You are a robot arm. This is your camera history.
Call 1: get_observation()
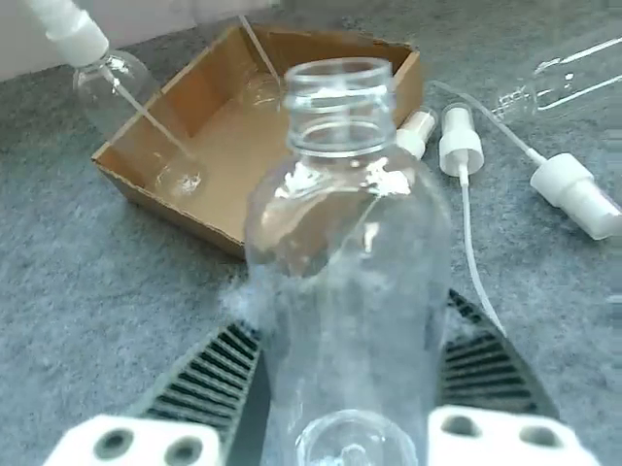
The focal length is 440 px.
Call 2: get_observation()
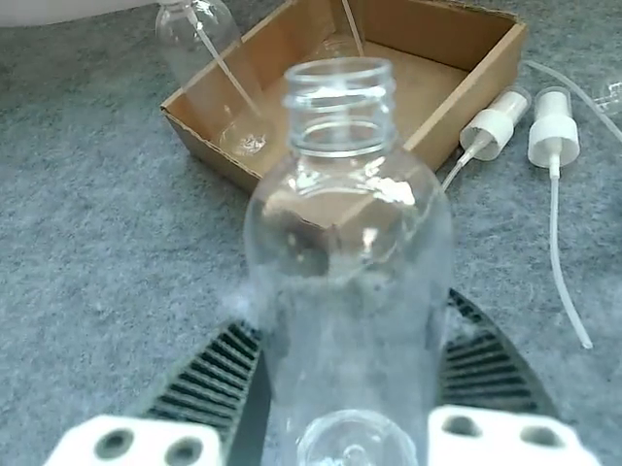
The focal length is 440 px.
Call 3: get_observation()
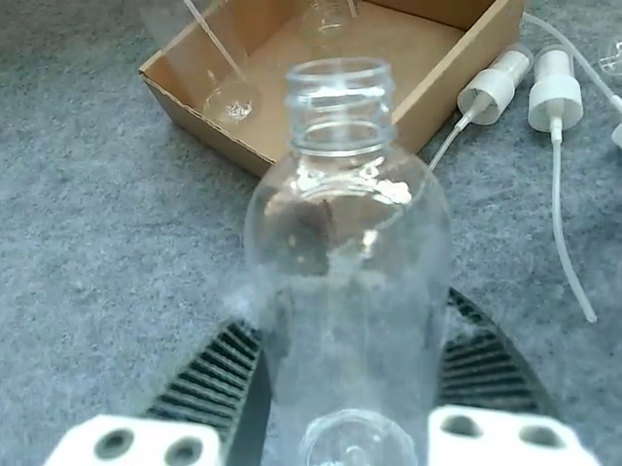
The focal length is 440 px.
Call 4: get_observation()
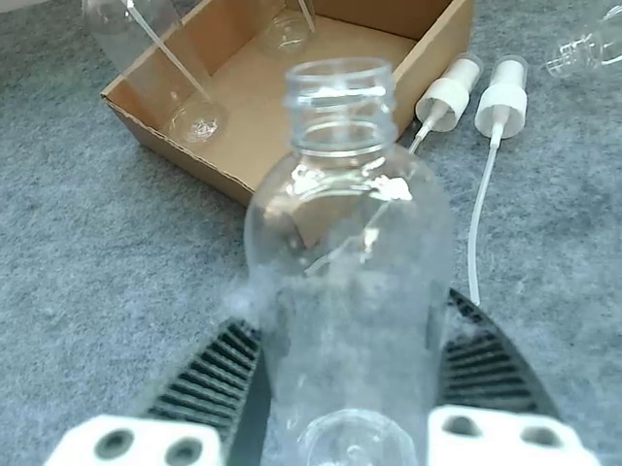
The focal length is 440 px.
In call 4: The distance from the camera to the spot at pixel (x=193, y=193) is 10.1 inches.
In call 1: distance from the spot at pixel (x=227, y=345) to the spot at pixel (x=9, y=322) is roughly 9.3 inches
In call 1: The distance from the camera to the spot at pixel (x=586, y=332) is 7.4 inches.
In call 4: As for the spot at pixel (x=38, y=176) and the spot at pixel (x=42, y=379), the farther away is the spot at pixel (x=38, y=176).
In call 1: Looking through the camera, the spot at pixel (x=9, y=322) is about 10.7 inches away.
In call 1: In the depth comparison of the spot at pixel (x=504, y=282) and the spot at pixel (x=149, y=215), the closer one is the spot at pixel (x=504, y=282).
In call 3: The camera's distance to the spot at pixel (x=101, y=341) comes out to 8.6 inches.
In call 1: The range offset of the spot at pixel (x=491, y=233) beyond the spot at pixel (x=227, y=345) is 4.7 inches.
